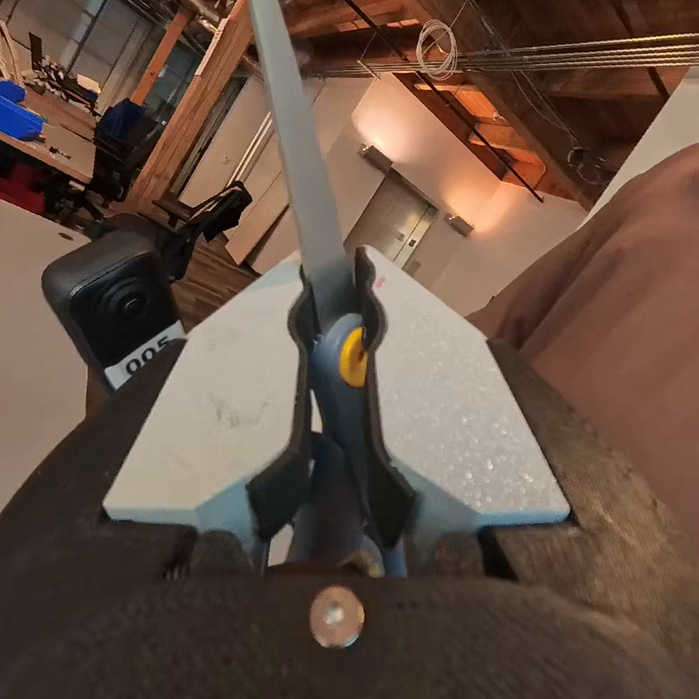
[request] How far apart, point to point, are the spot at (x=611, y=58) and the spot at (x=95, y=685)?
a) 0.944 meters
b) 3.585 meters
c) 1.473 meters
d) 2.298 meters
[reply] b
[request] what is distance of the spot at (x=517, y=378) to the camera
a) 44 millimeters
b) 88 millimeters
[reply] b
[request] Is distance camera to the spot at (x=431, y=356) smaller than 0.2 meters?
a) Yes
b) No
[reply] a
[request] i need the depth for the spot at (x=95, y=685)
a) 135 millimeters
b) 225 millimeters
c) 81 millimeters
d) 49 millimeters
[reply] d
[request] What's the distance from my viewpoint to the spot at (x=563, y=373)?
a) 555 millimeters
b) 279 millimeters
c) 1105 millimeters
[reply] b
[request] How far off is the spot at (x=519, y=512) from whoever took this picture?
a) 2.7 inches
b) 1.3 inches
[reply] a
